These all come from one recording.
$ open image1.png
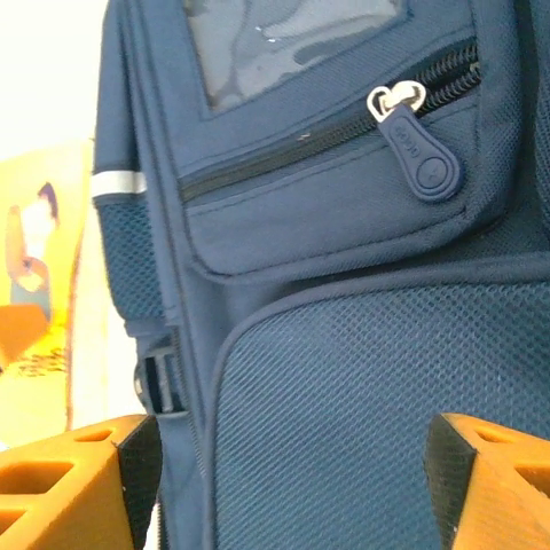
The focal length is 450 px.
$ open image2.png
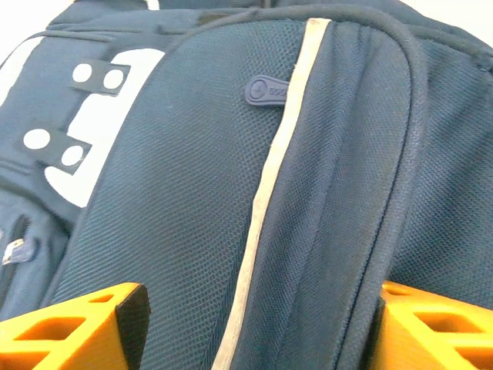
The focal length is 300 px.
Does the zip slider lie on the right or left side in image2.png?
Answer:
left
